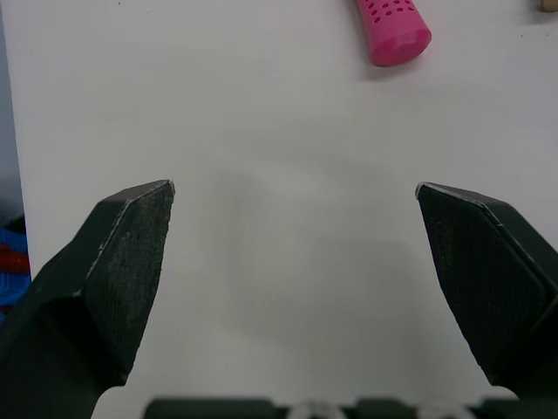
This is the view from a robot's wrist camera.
sensor-to-spot at column 291, row 265 distance:
122 millimetres
Distance (the spot at column 485, row 243, the spot at column 486, row 338):
19 millimetres
depth to the spot at column 91, row 219:
66 millimetres
the spot at column 520, row 259 z distance from camera:
60 millimetres
distance from camera to the spot at column 437, row 197:
87 millimetres
the spot at column 485, row 243 camera depth:
69 millimetres
